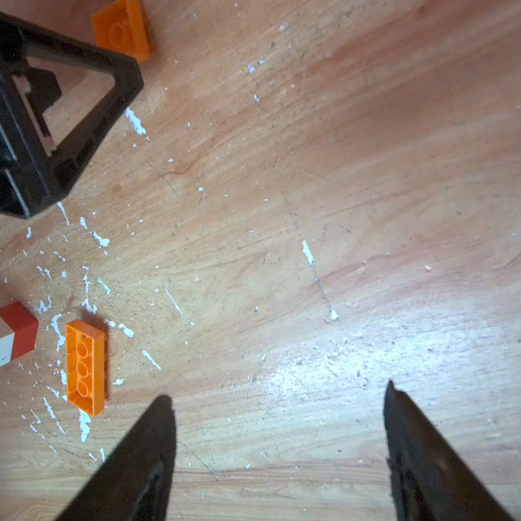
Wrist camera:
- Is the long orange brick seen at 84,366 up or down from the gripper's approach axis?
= down
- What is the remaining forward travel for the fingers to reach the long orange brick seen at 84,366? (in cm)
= 13.0
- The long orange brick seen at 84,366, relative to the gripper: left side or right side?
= left
